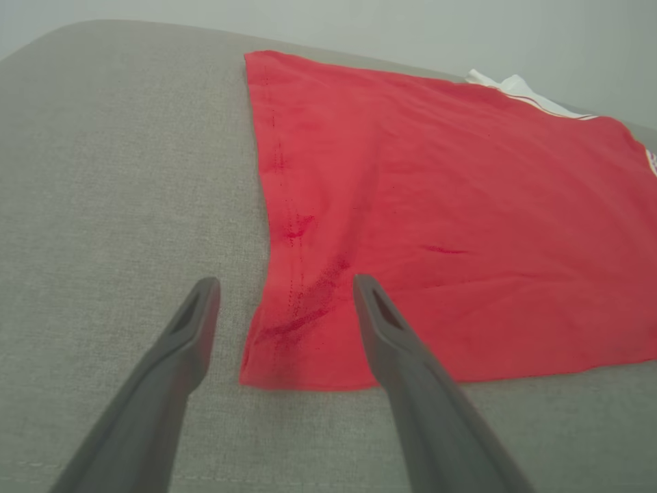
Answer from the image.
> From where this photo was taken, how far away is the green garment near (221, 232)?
no green garment in view
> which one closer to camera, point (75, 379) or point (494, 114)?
point (75, 379)
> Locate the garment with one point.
(436, 206)
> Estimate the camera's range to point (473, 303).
8 inches
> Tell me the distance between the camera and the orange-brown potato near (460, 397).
orange-brown potato not visible
